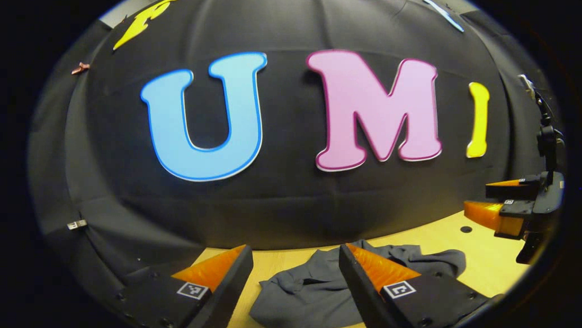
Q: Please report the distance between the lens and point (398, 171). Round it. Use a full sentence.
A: In this image, the depth of point (398, 171) is roughly 0.40 m.
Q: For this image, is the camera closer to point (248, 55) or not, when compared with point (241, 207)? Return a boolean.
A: True
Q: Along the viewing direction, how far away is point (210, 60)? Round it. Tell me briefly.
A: Point (210, 60) lies at roughly 0.33 m from the camera.
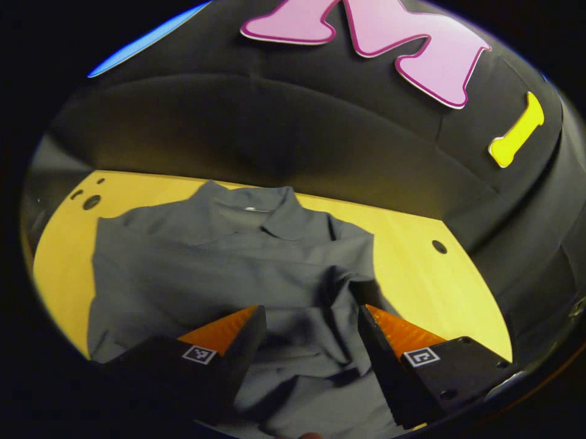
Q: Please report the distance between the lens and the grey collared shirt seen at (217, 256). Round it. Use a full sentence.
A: In this image, the depth of the grey collared shirt seen at (217, 256) is roughly 0.26 m.
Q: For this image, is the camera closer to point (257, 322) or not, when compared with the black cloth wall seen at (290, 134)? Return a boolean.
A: True
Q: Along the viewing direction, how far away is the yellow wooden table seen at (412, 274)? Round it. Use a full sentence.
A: The yellow wooden table seen at (412, 274) lies at roughly 0.32 m from the camera.
